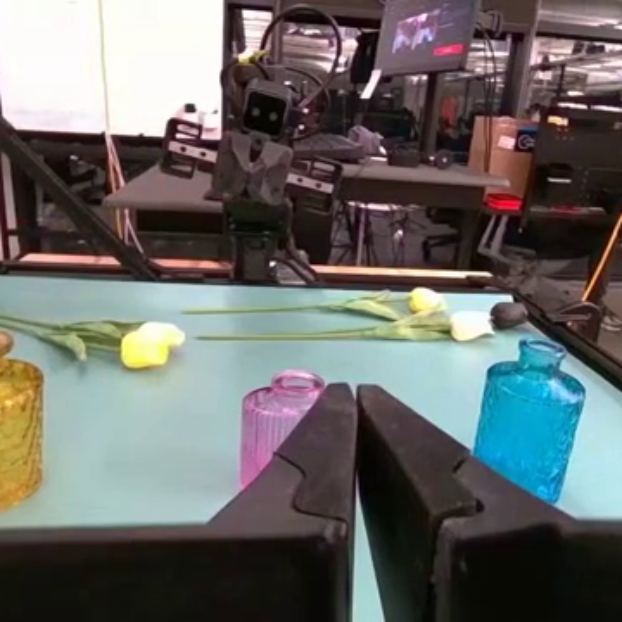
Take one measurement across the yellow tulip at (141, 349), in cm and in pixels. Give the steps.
True size ≈ 4.2 cm
Endpoints: (121, 349), (168, 349)
Size in the image = 168 − 121 = 47 px
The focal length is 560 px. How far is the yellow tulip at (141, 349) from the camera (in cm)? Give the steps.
Depth = focal length × true size ÷ size in the image = 560 × 4.2 ÷ 47 = 50.0 cm
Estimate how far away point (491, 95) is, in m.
3.475
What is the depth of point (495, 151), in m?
2.393
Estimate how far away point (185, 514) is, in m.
0.350
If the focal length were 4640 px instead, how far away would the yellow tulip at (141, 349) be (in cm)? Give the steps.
Depth = focal length × true size ÷ size in the image = 4640 × 4.2 ÷ 47 = 414.6 cm
